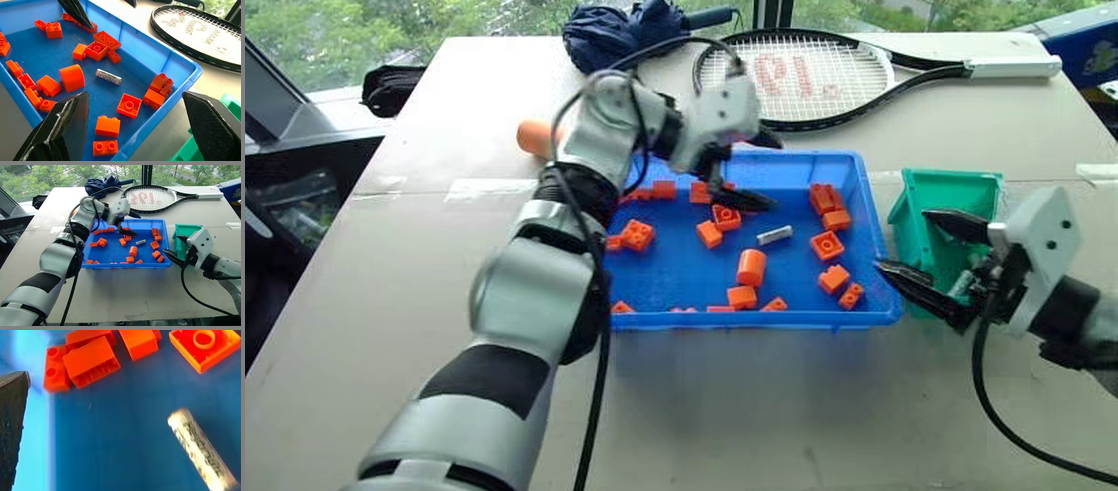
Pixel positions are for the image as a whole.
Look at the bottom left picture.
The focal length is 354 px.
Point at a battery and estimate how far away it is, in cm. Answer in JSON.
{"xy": [202, 453], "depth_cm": 17.7}
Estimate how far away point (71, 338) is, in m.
0.22
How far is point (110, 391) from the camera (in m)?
0.21
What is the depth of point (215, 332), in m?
0.21
